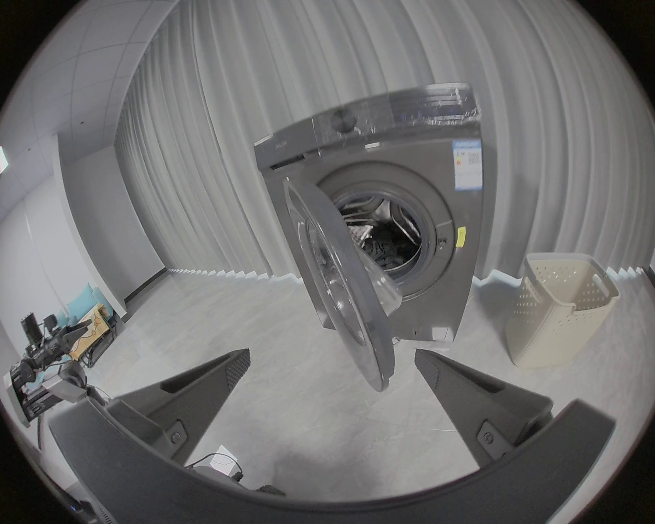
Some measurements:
(1) Any drum in view?
Solution: yes
(2) What's the z-distance of the point at (185,212) from the camera (centimetres)? Roughly is fine.
Solution: 151 cm
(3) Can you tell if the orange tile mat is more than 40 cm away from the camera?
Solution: no orange tile mat in this image
